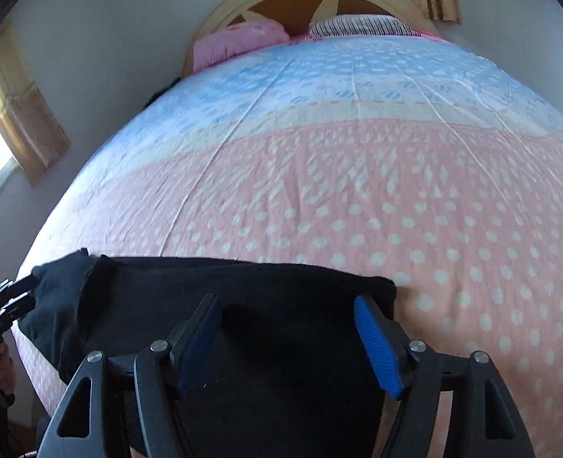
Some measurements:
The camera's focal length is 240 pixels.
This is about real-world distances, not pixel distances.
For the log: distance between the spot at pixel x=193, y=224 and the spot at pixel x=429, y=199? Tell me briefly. About 210 mm apart.
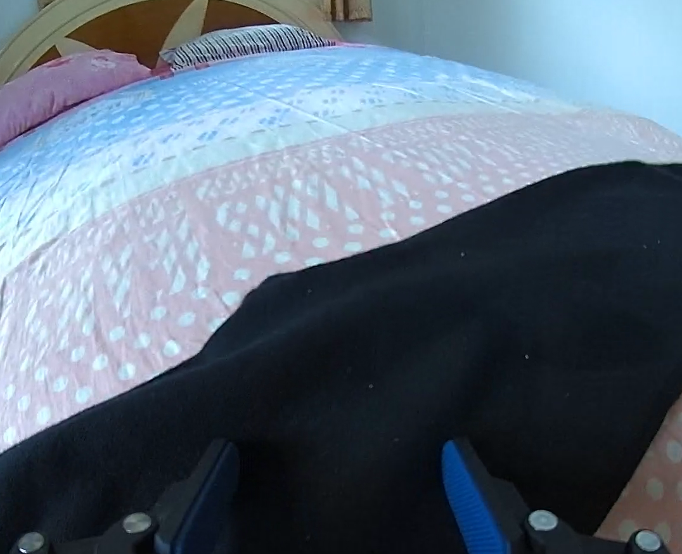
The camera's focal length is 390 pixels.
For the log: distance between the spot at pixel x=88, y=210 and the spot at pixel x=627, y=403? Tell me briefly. About 397 mm apart.
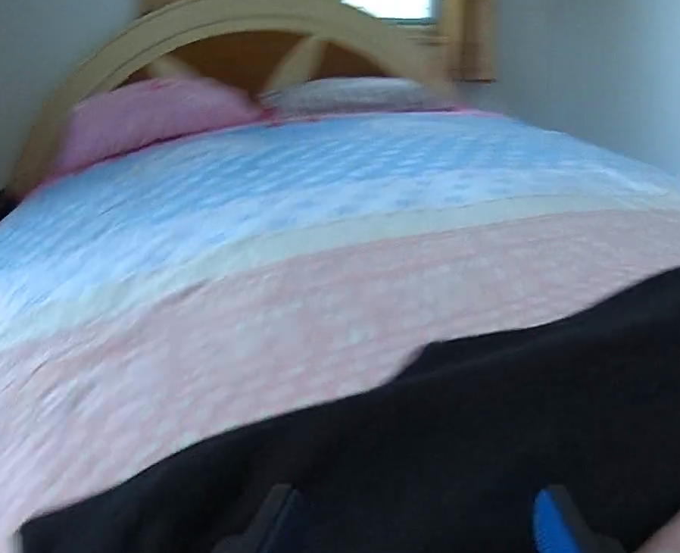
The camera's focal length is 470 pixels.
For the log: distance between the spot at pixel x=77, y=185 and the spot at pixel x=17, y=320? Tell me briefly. About 764 mm apart.
